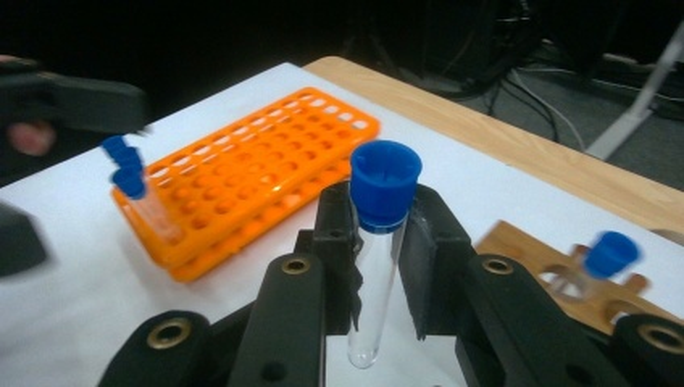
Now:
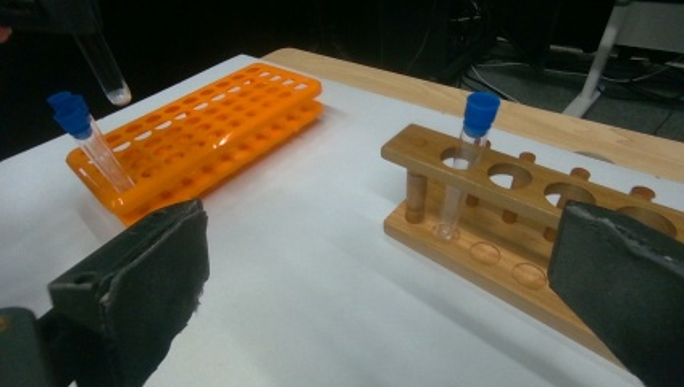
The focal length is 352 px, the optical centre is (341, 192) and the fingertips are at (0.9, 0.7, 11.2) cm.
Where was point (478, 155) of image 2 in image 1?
[589, 285]
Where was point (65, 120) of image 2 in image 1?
[123, 183]
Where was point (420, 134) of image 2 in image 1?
[512, 239]
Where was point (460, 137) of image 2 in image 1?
[570, 257]
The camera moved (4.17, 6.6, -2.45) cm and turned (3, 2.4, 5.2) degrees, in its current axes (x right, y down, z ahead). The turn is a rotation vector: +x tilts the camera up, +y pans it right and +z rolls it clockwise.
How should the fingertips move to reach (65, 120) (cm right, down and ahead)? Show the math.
In image 1: (123, 183)
Lens distortion: small
With the camera's turn undone = (123, 183) rotated by (-3, -2.4, -5.2) degrees = (103, 222)
Shift in y = 222 - 120 = 102 px
Pixels from centre = 222 - 192 = 30 px
Depth = (focal length × move down - pixels from centre × move ahead) / shift = (352 × 6.6 - 30 × (-2.45)) / 102 = (2323.2 - (-73.5)) / 102 = 2396.7 / 102 = 23.5 cm
Right of the camera ≈ -18.7 cm
Down from the camera ≈ -4.9 cm
Offset = (right, down, depth) - fingertips = (-18.7, -4.9, 23.5) - (0.9, 0.7, 11.2) = (-19.6, -5.6, 12.3) cm
Would closing now pinch that exact spot? no
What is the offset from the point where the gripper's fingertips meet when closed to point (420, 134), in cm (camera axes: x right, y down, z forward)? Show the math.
In image 1: (512, 239)
Lens distortion: small
With the camera's turn undone = (512, 239) rotated by (-3, -2.4, -5.2) degrees = (500, 242)
Shift in y = 242 - 134 = 108 px
Pixels from centre = 242 - 192 = 50 px
Depth = (focal length × move down - pixels from centre × move ahead) / shift = (352 × 6.6 - 50 × (-2.45)) / 108 = (2323.2 - (-122.5)) / 108 = 2445.7 / 108 = 22.6 cm
Right of the camera = (x - centre x) × depth / focal length = (420 - 341) × 22.6 / 352 = 5.1 cm
Down from the camera = (y - centre y) × depth / focal length = (134 - 192) × 22.6 / 352 = -3.7 cm
Offset = (right, down, depth) - fingertips = (5.1, -3.7, 22.6) - (0.9, 0.7, 11.2) = (4.2, -4.4, 11.4) cm
Would closing now pinch that exact spot? no
